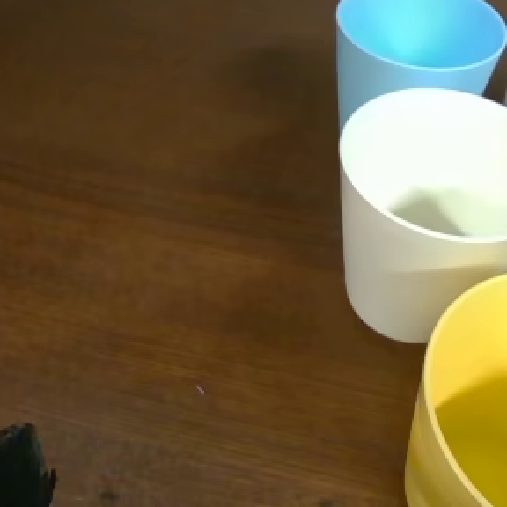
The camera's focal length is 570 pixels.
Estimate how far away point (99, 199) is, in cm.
28.9
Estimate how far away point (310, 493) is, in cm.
20.5
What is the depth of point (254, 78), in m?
0.363
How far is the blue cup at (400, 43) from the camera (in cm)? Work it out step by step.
Physical size ≈ 7.7 cm
Edge pixels: (339, 58), (502, 20)
Size in pixels = √((502 - 339)² + (58 - 20)²) = 167 px
Depth = focal length · physical size / size in pixels = 570 · 7.7 / 167 = 26.3 cm
